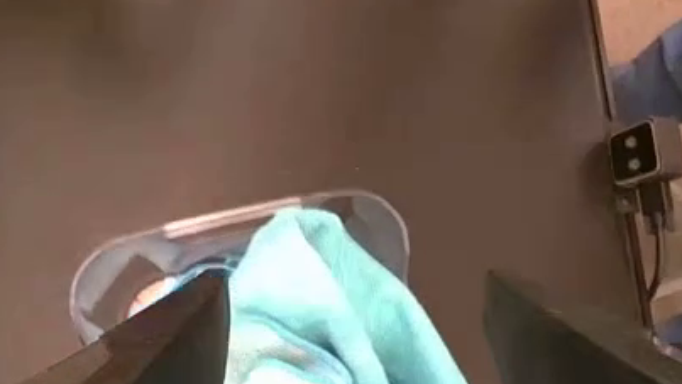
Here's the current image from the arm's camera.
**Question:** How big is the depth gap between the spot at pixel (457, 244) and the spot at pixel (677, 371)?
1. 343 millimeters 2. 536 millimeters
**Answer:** 1

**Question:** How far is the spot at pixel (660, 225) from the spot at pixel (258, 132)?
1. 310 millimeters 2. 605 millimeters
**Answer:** 1

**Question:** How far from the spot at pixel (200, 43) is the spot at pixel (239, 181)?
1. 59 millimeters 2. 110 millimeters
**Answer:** 2

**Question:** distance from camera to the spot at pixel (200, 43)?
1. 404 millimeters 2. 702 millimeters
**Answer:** 1

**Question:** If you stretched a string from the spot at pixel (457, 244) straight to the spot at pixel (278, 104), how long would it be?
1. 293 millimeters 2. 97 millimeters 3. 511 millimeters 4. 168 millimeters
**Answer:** 4

